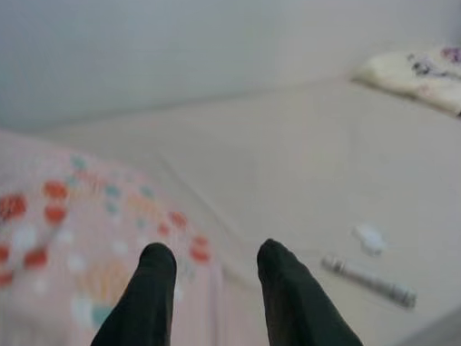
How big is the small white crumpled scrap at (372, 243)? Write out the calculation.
Actual span ≈ 6.9 cm
Edge pixels: (360, 224), (380, 255)
Span in pixels = √((380 - 360)² + (255 - 224)²) = 37 px
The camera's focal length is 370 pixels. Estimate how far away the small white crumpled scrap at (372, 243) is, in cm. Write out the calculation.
Distance = focal length × actual span / span in pixels = 370 × 6.9 / 37 = 69.0 cm
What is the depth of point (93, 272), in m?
0.361
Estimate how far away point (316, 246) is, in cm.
64.1
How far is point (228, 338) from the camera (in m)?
0.366
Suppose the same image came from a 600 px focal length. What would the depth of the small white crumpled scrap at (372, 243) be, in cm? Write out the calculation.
Distance = focal length × actual span / span in pixels = 600 × 6.9 / 37 = 111.9 cm
